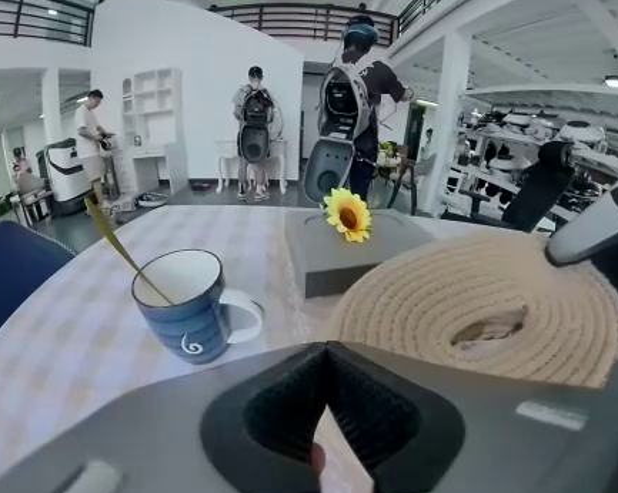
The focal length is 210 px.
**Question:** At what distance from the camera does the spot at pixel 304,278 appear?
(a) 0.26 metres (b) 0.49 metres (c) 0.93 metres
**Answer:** a

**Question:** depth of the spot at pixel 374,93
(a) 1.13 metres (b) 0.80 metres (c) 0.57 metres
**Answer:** a

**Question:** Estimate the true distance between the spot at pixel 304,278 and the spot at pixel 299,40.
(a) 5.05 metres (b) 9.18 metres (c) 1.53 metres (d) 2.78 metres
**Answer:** a

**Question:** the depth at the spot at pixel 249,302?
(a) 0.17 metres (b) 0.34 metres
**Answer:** a

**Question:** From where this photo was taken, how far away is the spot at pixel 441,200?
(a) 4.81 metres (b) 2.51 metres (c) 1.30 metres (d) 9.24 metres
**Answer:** b

